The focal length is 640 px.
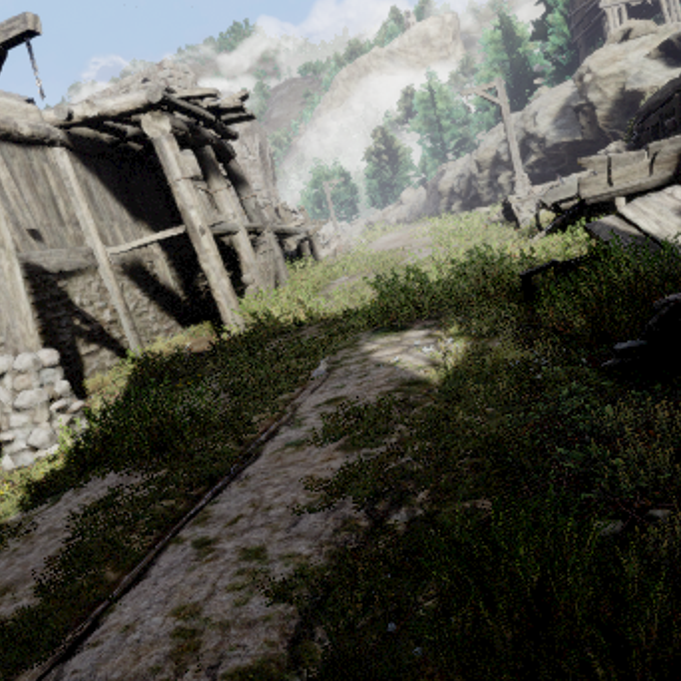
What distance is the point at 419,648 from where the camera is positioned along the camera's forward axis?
99.6 inches

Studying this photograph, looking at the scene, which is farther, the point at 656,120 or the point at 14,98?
the point at 656,120

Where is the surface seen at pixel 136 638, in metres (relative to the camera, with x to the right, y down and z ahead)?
(-1.00, 1.46, 3.10)

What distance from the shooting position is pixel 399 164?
7769cm

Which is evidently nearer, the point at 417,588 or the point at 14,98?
the point at 417,588

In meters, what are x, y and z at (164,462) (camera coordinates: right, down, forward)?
(-1.44, 1.00, 5.15)

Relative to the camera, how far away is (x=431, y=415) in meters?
4.81

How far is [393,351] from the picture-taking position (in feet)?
23.7

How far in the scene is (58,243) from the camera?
11.3 metres

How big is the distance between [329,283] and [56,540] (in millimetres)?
11142

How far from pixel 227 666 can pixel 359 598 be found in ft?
2.02

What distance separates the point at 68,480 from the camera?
548 centimetres

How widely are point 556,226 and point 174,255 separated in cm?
905

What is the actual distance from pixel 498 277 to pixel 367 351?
2.59 meters

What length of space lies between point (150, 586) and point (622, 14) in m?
34.1

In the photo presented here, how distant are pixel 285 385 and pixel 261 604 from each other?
161 inches

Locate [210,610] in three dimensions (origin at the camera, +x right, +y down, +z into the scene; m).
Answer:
(-0.65, 1.33, 3.14)

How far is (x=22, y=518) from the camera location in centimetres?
488

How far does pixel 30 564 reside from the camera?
423 centimetres

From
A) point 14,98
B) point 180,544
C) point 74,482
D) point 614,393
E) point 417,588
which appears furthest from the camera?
point 14,98

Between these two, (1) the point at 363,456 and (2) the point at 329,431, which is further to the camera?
(2) the point at 329,431

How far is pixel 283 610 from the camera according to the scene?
294cm

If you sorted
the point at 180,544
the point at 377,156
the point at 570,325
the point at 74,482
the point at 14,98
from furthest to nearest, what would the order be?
the point at 377,156
the point at 14,98
the point at 570,325
the point at 74,482
the point at 180,544
